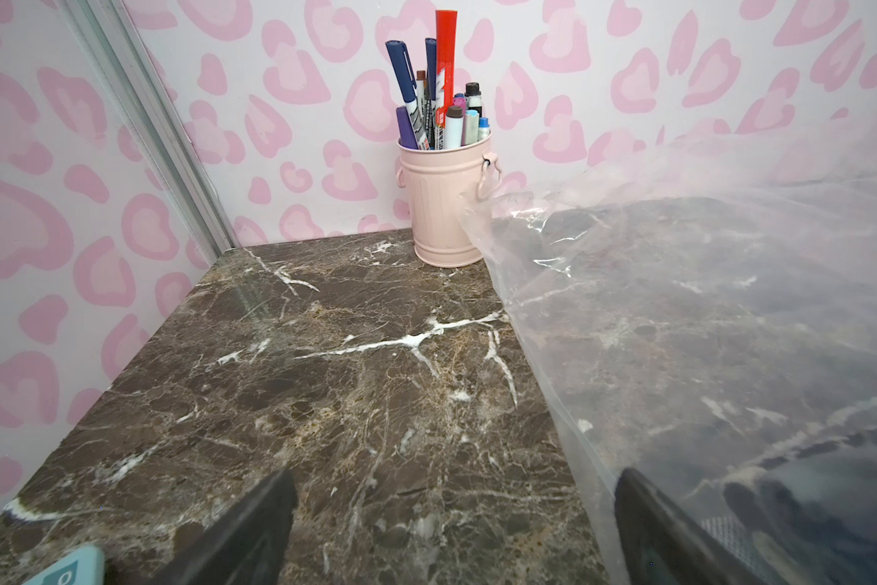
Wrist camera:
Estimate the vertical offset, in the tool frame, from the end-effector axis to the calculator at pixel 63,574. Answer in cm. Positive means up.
-9.5
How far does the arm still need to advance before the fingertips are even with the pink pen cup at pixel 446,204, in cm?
27.8
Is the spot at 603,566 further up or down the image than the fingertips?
down
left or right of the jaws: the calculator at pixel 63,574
left
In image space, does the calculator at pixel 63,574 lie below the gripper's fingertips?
yes
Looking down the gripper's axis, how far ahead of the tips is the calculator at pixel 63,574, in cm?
2.4
